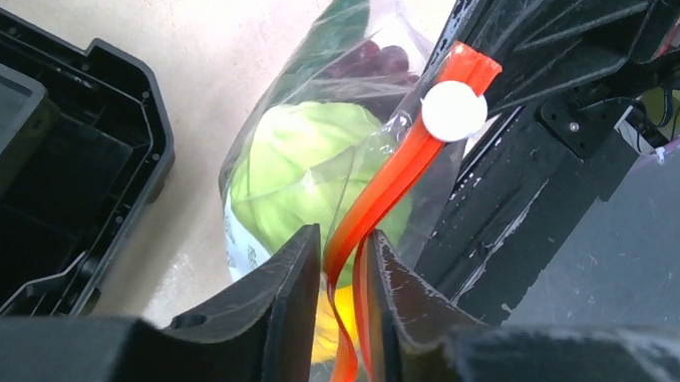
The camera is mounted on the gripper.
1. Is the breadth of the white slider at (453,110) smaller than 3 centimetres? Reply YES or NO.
YES
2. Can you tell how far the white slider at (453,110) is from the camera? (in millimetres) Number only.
113
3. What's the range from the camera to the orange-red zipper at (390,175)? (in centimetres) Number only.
12
